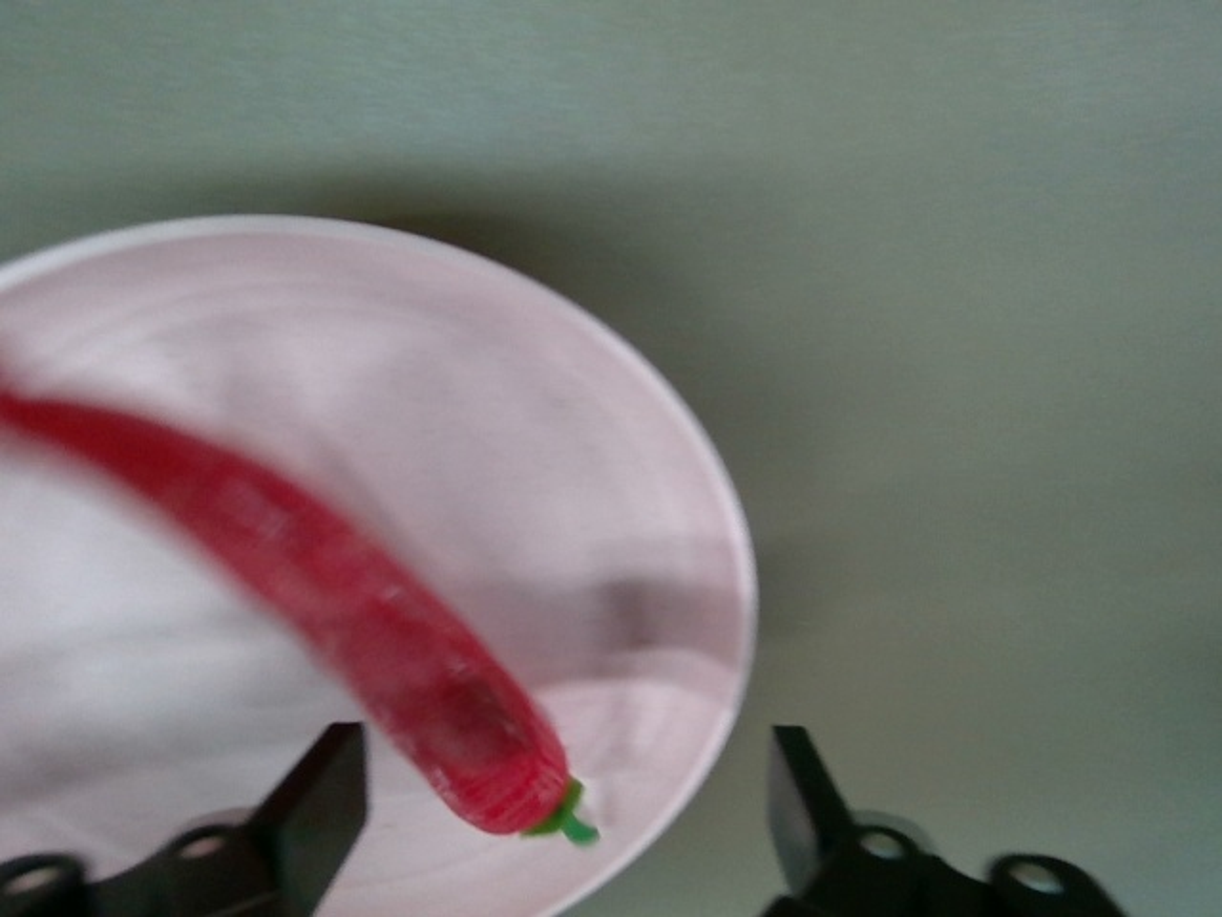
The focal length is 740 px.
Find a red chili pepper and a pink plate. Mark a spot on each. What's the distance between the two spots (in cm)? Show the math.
Red chili pepper: at (363, 593), depth ≈ 15.1 cm
Pink plate: at (573, 421), depth ≈ 16.6 cm
Gap across the image ≈ 5.6 cm
Depth gap = 16.6 - 15.1 = 1.5 cm
Distance = sqrt(gap across the image^2 + depth gap^2) = sqrt(5.6^2 + 1.5^2) = 5.8 cm
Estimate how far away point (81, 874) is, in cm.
10.0
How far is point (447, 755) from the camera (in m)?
0.160
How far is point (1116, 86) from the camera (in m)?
0.181
